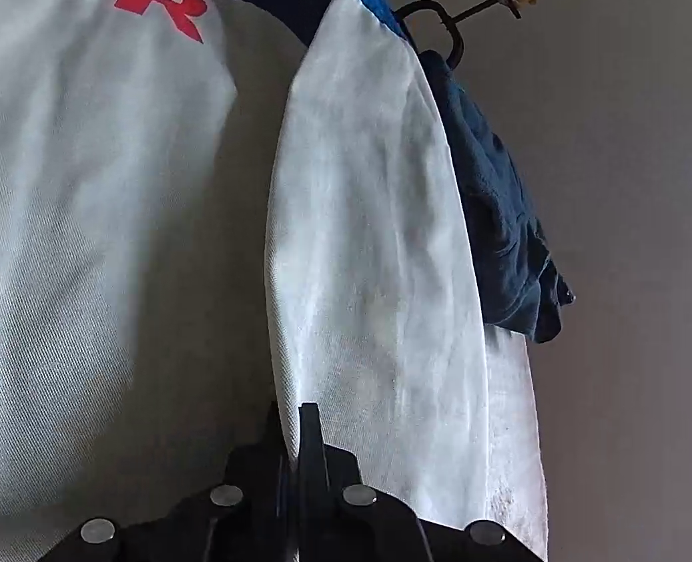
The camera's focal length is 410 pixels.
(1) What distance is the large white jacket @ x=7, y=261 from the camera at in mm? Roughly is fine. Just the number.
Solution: 76
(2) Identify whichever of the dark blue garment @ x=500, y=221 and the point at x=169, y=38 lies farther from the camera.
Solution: dark blue garment @ x=500, y=221
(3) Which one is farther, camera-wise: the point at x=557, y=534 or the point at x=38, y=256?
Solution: point at x=557, y=534
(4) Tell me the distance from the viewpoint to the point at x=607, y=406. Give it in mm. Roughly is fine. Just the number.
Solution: 860
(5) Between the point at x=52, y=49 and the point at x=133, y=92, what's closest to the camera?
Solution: point at x=52, y=49
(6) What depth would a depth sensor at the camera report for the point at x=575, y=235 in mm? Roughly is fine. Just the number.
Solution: 998
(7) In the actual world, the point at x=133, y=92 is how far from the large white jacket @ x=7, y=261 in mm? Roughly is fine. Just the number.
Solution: 80
